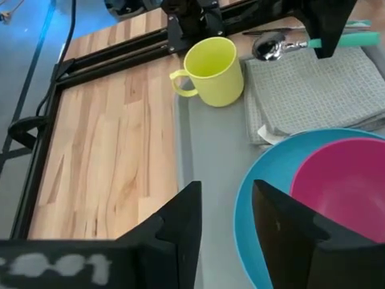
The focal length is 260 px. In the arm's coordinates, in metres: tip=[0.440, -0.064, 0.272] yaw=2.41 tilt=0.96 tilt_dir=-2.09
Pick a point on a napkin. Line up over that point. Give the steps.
Napkin: pixel (316, 95)
Going straight down, the gripper lands at: (275, 274)
Offset right in the picture ≈ 0.102 m
Offset up in the picture ≈ 0.252 m
Picture right, in the arm's axes = (cos(yaw), sin(yaw)) = (cos(2.41), sin(2.41)) = (-0.744, 0.668)
Picture up, in the arm's axes = (-sin(yaw), cos(yaw)) = (-0.668, -0.744)
Move = offset right × picture right + offset up × picture up = 0.102 × (-0.744, 0.668) + 0.252 × (-0.668, -0.744) = (-0.244, -0.119) m
New position = tip + move = (0.440, -0.064) + (-0.244, -0.119) = (0.196, -0.183) m
Length of the move = √((-0.244)² + (-0.119)²) = 0.271 m
Already lined up (within 0.02 m)? 0.271 ≥ 0.02, so no
